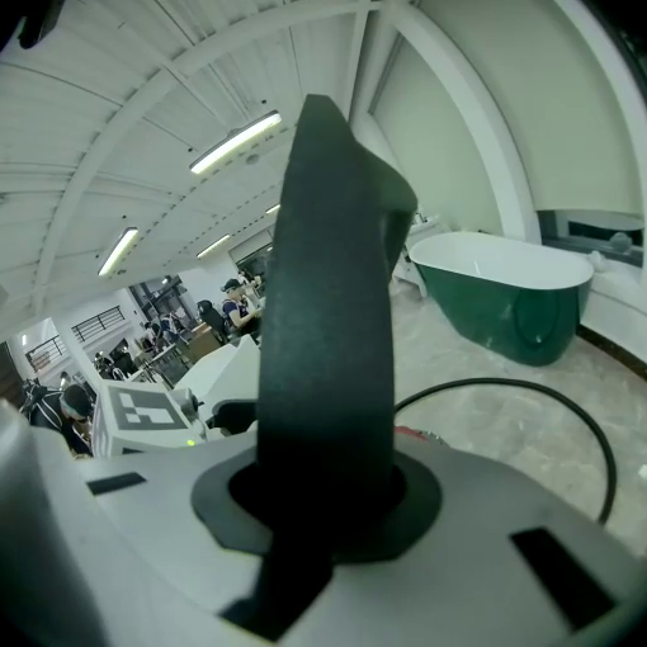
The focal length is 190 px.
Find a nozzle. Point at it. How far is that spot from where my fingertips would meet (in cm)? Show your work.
Where the fingertips would meet: pixel (312, 414), depth ≈ 10.7 cm
Nozzle: pixel (329, 315), depth ≈ 6.3 cm
Forward = object depth - fingertip depth = 6.3 - 10.7 = -4.4 cm
Right of the fingertips ≈ 0.9 cm
Down from the fingertips ≈ -5.6 cm
Distance = sqrt(forward^2 + right^2 + down^2) = sqrt((-4.4)^2 + 0.9^2 + (-5.6)^2) = 7.2 cm
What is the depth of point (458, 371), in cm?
104.0
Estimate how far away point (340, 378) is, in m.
0.062
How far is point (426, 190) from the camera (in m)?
1.899
